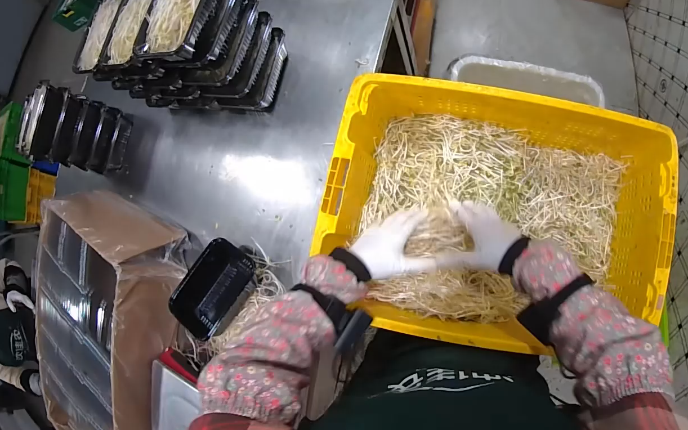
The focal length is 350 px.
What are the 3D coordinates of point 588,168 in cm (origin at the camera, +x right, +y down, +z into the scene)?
(49.7, -8.1, 57.4)

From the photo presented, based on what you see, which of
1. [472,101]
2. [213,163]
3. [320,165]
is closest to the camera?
[472,101]

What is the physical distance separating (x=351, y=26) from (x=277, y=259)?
495 millimetres

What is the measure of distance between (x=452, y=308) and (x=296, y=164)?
0.378 meters

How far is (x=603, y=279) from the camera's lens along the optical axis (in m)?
0.556

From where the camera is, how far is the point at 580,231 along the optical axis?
0.576 meters

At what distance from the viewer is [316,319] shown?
41.4cm

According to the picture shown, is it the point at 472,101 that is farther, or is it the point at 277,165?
the point at 277,165

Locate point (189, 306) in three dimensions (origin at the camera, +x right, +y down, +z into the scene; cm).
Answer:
(-30.1, 18.3, 61.3)

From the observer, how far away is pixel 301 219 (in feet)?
2.099

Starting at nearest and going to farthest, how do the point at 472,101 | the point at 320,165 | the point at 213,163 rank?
the point at 472,101, the point at 320,165, the point at 213,163

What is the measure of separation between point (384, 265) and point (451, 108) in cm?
29.8

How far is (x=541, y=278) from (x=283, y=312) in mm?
319

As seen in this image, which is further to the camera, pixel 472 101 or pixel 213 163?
pixel 213 163

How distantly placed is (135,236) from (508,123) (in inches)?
30.24

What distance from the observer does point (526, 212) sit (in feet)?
2.051

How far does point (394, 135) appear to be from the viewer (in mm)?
680

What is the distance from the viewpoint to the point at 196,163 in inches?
28.74

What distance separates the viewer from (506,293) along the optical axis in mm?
532

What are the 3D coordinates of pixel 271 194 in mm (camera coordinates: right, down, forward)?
(-141, -38, 660)

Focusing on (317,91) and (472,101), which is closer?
(472,101)

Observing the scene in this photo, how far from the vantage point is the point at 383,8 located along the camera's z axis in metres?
0.628

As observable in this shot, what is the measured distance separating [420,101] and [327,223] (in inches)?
10.66
